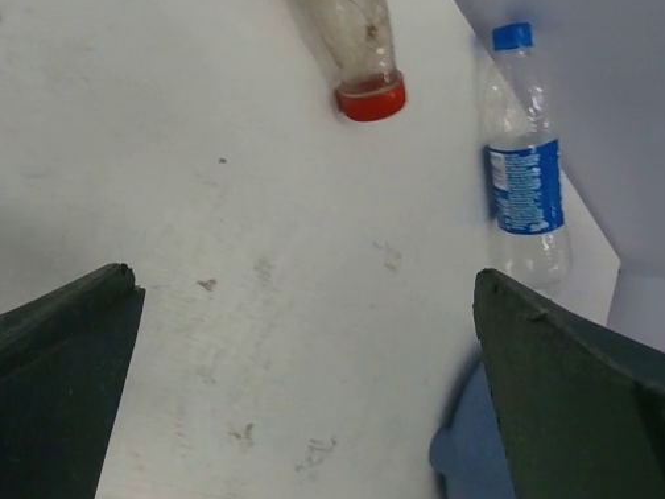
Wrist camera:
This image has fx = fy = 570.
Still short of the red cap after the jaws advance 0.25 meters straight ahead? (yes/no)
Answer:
no
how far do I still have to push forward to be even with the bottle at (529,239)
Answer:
about 0.22 meters
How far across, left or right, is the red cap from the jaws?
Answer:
right 0.03 meters
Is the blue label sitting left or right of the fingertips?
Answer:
right
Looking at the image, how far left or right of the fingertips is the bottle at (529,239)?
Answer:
right 0.18 meters
